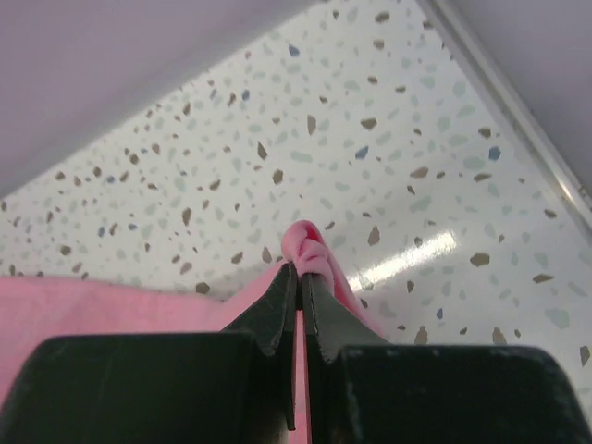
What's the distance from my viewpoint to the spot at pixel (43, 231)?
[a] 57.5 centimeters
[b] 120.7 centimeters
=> [a]
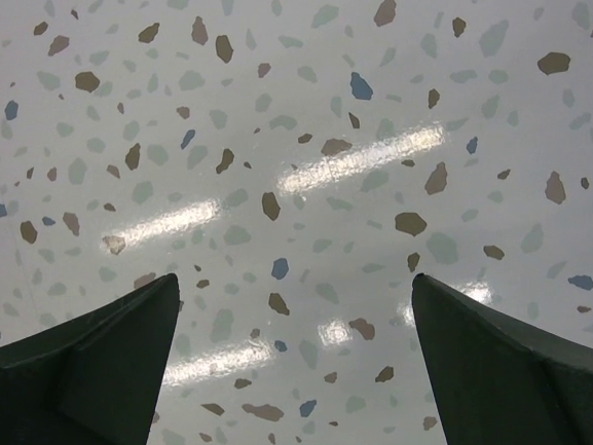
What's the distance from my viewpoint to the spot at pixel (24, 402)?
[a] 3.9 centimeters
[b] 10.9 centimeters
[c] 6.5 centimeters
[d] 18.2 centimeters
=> [c]
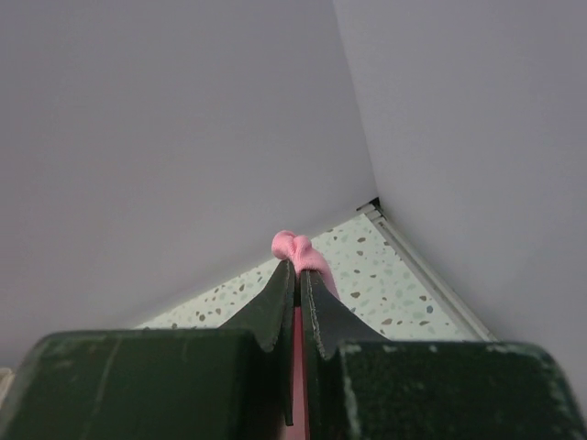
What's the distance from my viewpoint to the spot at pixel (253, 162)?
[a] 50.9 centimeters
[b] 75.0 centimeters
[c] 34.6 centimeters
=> [b]
